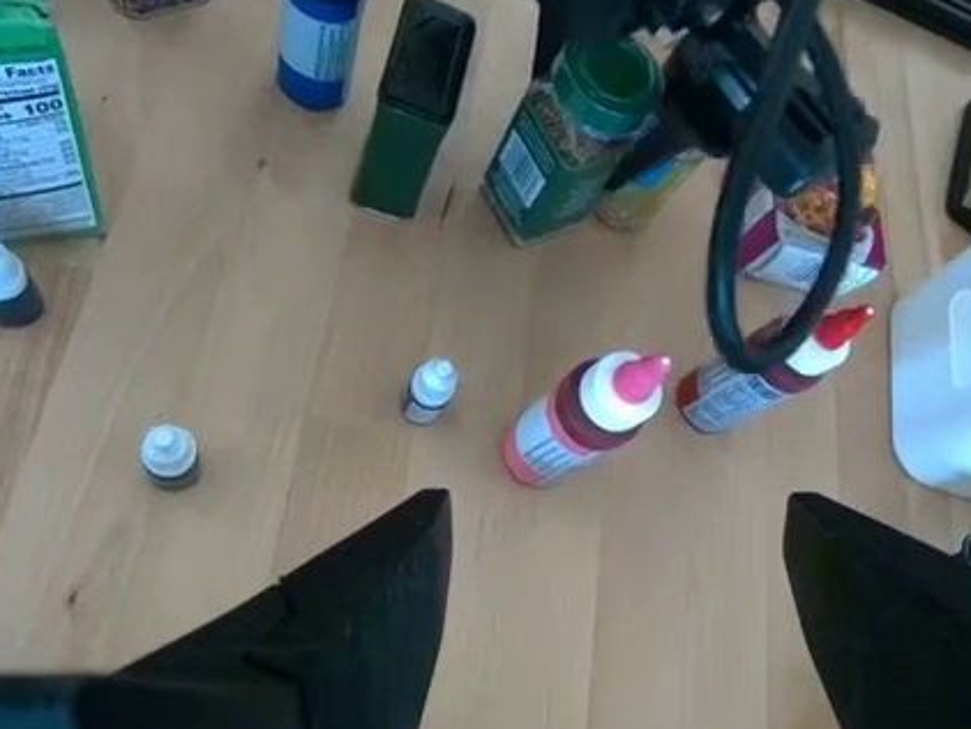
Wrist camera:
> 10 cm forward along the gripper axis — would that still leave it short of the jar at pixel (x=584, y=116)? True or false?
true
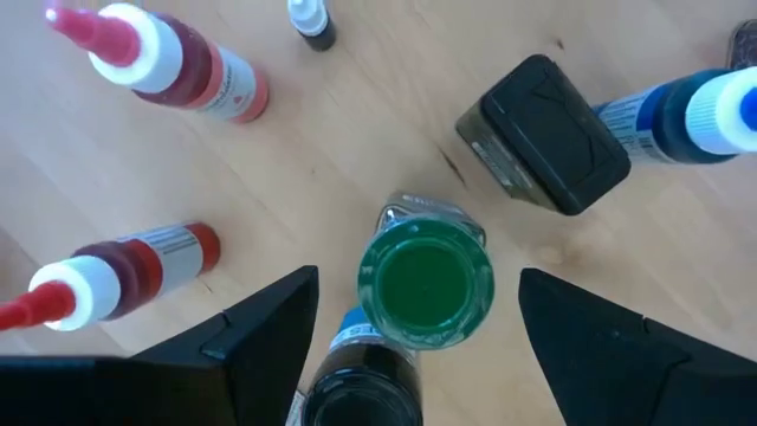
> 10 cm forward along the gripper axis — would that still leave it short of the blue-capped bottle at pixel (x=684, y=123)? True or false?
false
